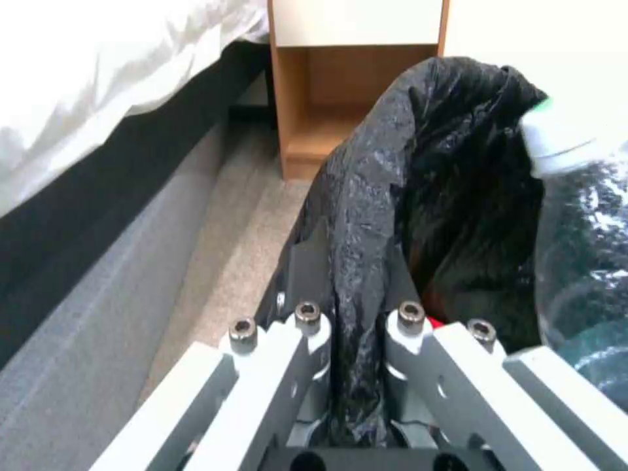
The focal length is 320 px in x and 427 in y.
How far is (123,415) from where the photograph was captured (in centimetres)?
46.3

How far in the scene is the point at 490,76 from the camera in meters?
0.162

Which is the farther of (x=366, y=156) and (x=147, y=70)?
(x=147, y=70)

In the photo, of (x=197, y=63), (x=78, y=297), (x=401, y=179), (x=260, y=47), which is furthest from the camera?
(x=260, y=47)

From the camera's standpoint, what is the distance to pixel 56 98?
291mm

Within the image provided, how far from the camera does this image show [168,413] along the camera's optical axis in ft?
0.227

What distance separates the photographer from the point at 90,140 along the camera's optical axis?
1.129ft

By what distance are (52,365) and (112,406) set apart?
0.116 meters

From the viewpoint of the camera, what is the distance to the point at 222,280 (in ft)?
2.179

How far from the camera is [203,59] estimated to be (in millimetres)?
529

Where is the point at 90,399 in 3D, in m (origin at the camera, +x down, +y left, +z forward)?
(0.153, 0.284, 0.398)

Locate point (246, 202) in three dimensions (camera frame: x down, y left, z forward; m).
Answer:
(-0.070, 0.183, 0.846)

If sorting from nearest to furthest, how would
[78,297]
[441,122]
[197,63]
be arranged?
1. [441,122]
2. [78,297]
3. [197,63]

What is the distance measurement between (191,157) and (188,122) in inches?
4.89

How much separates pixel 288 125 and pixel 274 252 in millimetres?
307

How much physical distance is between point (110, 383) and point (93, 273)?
11.5cm

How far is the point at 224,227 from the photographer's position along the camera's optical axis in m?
0.781

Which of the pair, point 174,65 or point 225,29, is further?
point 225,29

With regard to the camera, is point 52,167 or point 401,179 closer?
point 401,179

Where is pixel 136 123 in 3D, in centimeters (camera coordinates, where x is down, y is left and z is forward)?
(-11.8, 24.8, 43.8)

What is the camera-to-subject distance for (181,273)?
65.1 cm

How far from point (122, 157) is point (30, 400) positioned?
0.764ft

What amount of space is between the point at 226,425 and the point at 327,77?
3.500 feet
